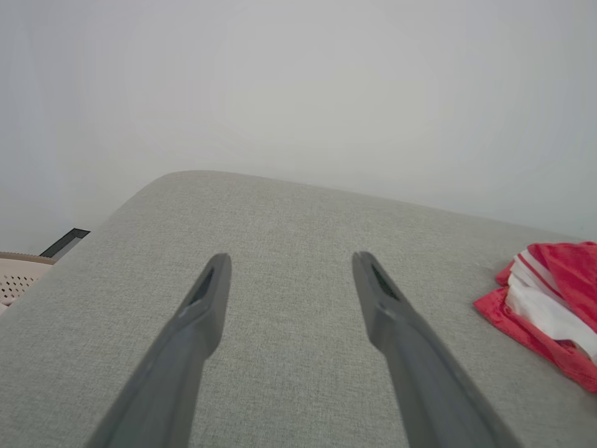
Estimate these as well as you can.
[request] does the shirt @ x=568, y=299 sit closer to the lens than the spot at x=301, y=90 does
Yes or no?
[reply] yes
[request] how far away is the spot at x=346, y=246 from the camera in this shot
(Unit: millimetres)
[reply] 361
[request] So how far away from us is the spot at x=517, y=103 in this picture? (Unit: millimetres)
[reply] 557
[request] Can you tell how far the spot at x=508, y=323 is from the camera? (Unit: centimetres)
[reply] 28.5
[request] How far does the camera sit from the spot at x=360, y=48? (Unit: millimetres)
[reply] 513
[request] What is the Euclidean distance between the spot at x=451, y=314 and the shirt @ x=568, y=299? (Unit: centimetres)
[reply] 11.0
